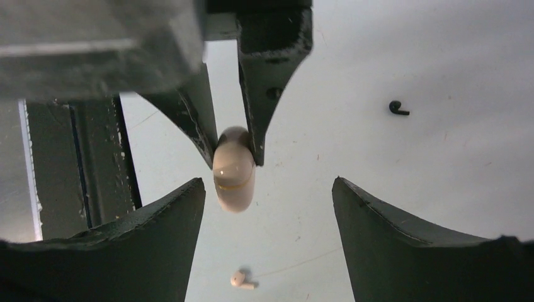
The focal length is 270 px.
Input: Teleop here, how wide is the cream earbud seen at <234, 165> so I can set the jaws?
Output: Approximately 0.024 m.
